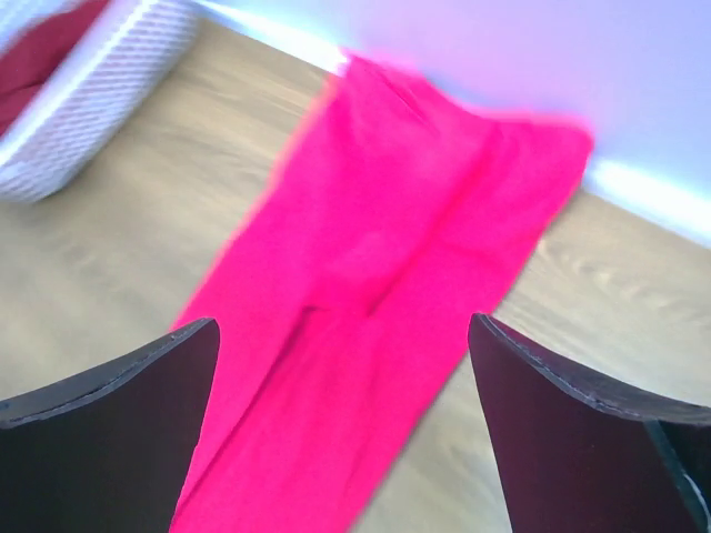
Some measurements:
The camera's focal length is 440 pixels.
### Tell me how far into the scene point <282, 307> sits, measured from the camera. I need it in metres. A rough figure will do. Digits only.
0.40

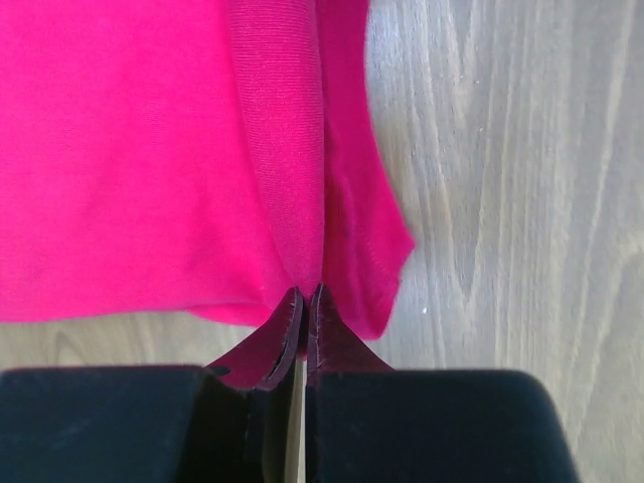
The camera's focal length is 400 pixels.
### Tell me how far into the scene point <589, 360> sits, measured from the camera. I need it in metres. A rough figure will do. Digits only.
0.19

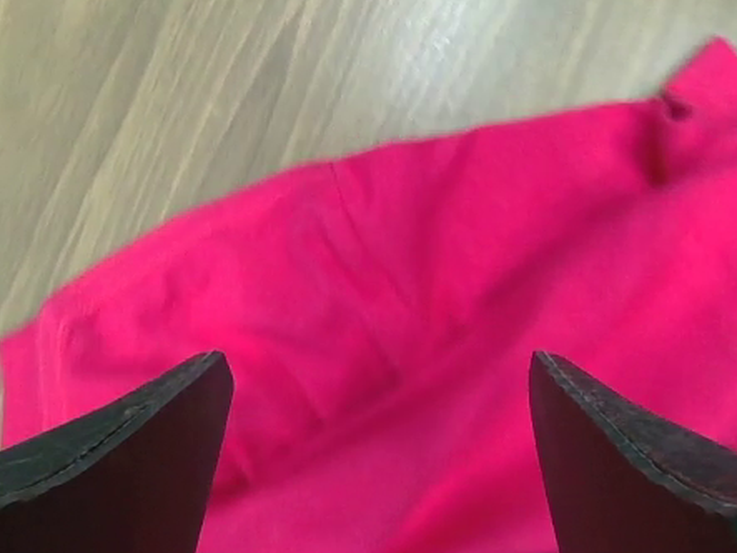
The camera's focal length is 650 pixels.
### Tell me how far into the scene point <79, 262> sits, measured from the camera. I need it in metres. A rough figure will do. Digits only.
0.23

